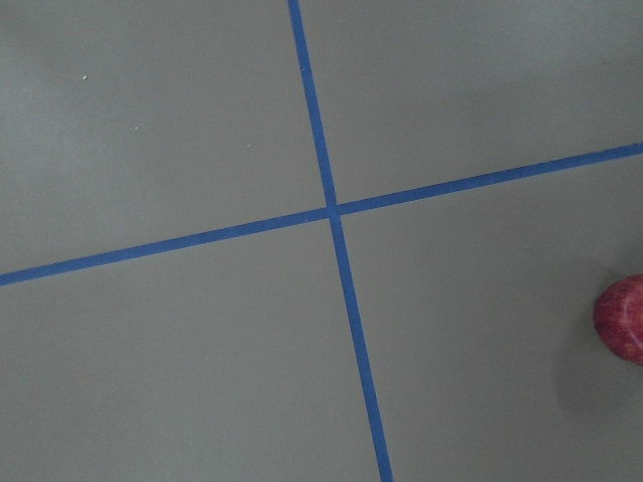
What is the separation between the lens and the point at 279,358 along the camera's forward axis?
39.6 centimetres

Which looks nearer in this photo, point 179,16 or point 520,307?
point 520,307

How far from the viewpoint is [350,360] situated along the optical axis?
15.49 inches

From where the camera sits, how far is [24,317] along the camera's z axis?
0.409 metres

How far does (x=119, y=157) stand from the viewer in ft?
1.373

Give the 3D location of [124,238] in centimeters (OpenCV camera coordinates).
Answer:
(-17.4, -0.4, 41.2)

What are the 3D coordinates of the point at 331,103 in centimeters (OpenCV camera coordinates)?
(0.8, -12.4, 41.5)

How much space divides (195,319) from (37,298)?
0.143 metres

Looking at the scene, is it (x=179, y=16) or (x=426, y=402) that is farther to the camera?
(x=179, y=16)

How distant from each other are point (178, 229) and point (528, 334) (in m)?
0.313

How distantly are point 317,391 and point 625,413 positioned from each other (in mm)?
252

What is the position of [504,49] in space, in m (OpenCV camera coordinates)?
(0.162, -0.171, 0.412)

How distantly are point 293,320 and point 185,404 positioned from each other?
0.116 meters

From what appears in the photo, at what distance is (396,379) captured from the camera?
0.391 meters

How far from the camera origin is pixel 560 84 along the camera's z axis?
40.7 centimetres

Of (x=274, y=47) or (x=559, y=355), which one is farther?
(x=274, y=47)

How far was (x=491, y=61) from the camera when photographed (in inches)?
16.19

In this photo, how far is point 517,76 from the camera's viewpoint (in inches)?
16.10

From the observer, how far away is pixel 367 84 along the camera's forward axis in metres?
0.415

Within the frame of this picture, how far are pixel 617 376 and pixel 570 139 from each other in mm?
202

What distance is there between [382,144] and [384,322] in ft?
0.510
